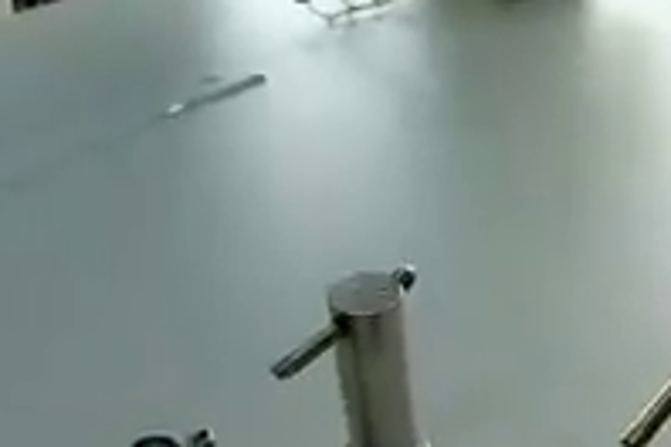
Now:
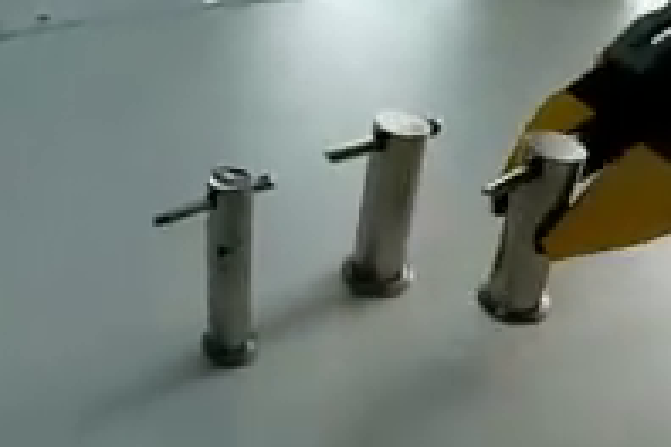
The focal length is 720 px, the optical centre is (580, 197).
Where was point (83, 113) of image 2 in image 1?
[14, 309]
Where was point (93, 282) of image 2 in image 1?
out of view
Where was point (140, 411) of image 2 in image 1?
out of view
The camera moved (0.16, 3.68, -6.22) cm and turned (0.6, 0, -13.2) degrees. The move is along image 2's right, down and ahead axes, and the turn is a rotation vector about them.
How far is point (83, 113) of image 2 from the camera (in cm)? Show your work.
Match in image 1: (14, 309)
Lens distortion: too large to triangulate
Depth ≈ 29.9 cm
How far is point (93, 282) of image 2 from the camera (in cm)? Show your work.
Match in image 1: out of view, so can't triangulate
Depth ≈ 21.0 cm
